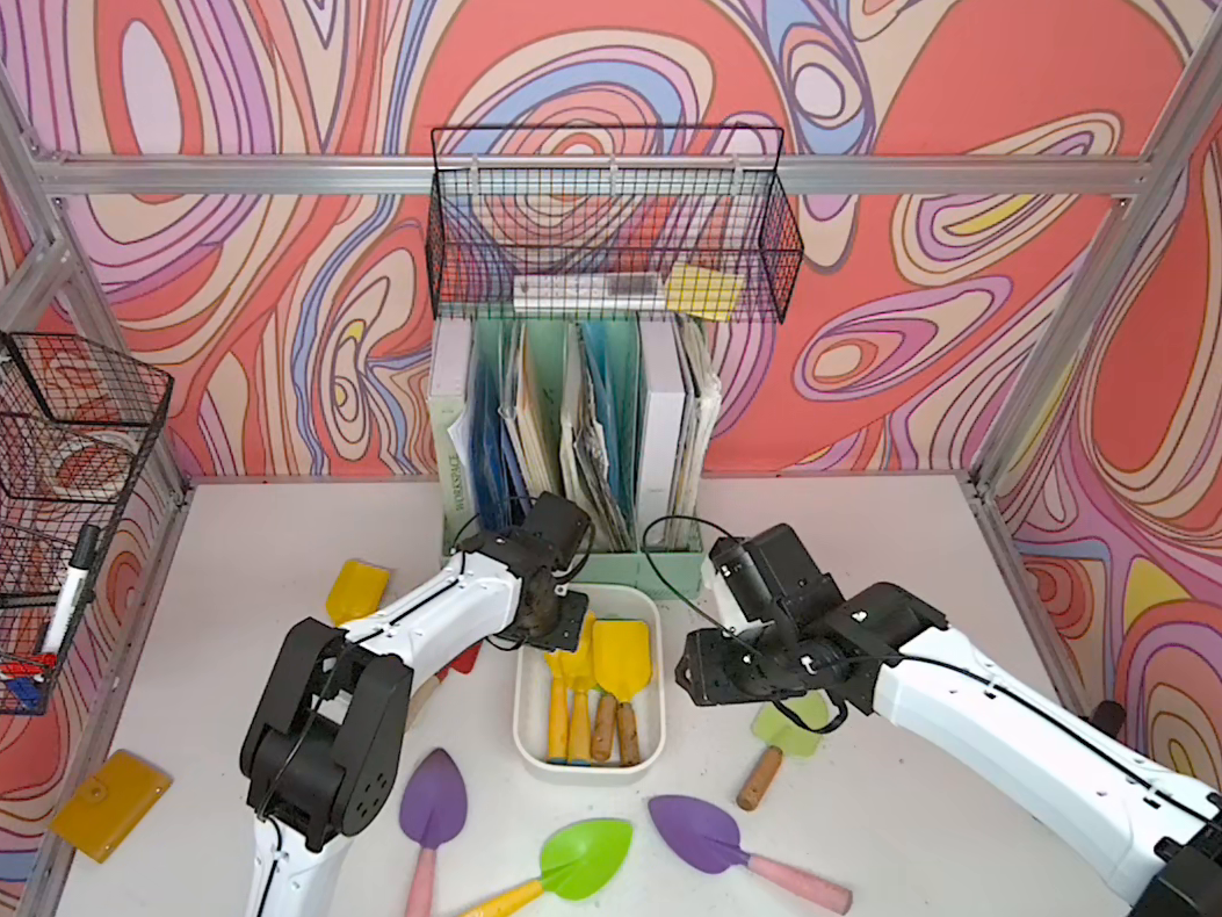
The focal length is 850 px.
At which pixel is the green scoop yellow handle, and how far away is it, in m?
(578, 861), 0.878 m
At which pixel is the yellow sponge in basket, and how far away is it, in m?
(695, 289), 0.927 m
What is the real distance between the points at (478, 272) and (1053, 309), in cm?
71.6
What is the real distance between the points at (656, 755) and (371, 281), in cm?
65.1
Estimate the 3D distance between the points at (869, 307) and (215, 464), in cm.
92.8
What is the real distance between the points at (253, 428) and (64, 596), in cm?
53.7
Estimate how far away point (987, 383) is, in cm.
115.5
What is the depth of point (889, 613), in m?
0.584
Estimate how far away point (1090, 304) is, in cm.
102.6
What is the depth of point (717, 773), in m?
0.944
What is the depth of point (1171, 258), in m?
0.918
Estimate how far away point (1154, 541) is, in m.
0.927
